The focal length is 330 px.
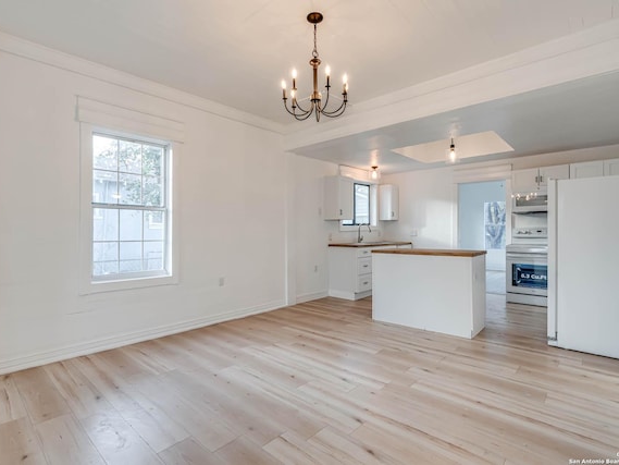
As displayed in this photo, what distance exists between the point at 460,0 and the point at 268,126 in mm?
3036

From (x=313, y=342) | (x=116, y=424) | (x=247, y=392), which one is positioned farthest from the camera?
(x=313, y=342)

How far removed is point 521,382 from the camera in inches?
98.1

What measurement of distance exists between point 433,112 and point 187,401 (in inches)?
133

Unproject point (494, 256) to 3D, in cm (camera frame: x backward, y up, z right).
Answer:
(-965, -70, 543)

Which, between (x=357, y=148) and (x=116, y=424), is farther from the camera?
(x=357, y=148)

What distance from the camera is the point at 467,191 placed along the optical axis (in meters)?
9.95

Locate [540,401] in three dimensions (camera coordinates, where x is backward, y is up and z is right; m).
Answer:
(-2.21, -1.13, 1.55)

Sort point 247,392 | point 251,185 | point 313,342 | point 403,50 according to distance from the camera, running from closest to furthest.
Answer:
point 247,392 → point 403,50 → point 313,342 → point 251,185

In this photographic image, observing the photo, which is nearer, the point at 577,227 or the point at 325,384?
the point at 325,384

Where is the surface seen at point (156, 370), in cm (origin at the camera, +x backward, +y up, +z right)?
(-279, -115, -128)

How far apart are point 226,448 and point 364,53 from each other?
3096mm

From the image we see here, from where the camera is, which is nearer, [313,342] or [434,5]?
[434,5]

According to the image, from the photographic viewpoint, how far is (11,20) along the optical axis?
258cm

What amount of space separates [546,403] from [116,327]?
12.2 feet

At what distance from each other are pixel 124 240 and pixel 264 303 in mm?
2066

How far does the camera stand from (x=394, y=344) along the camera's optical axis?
3372 mm

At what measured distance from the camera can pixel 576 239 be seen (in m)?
3.15

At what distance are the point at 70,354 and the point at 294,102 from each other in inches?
118

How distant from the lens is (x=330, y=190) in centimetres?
593

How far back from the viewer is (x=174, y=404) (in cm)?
223

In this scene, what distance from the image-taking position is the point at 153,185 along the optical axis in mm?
3796

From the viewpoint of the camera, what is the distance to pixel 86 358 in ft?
10.1
